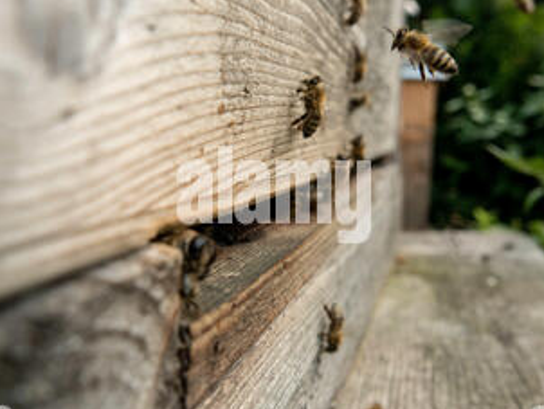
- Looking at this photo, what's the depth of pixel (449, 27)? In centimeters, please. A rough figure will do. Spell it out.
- Fourteen centimetres.
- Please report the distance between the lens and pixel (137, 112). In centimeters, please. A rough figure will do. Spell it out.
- Seven centimetres.
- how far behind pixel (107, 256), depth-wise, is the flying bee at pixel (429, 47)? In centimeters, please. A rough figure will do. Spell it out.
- Seven centimetres.
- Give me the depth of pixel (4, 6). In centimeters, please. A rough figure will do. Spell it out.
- Six centimetres.
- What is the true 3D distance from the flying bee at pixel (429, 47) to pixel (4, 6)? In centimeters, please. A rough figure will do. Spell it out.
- Nine centimetres.
